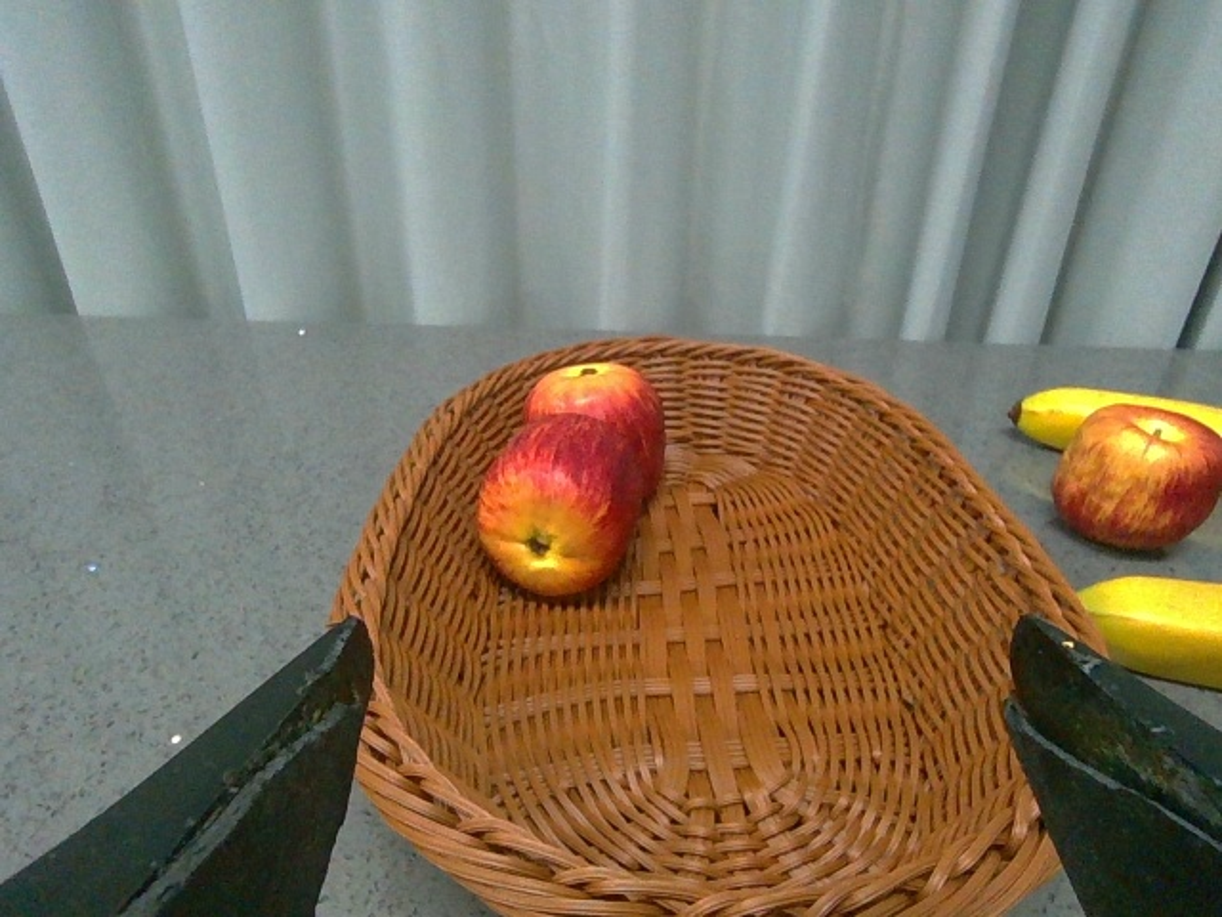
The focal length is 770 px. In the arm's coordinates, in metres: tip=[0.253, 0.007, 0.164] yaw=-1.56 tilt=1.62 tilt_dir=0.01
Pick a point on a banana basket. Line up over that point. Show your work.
Banana basket: pixel (757, 726)
Where the gripper would land: below the image
Gap right in the image ≈ 0.046 m
Gap up in the image ≈ 0.114 m
Image right, in the arm's axes = (cos(yaw), sin(yaw)) = (cos(-1.56), sin(-1.56)) = (0.011, -1.000)
Image up, in the arm's axes = (-sin(yaw), cos(yaw)) = (1.000, 0.011)
Move = gap right * image right + gap up * image up = 0.046 * (0.011, -1.000) + 0.114 * (1.000, 0.011) = (0.115, -0.045) m
Target = tip + move = (0.253, 0.007) + (0.115, -0.045) = (0.368, -0.038) m
Distance to move = sqrt(0.115^2 + (-0.045)^2) = 0.123 m
Lined up before the move (within 0.02 m)? 0.123 >= 0.02, so no
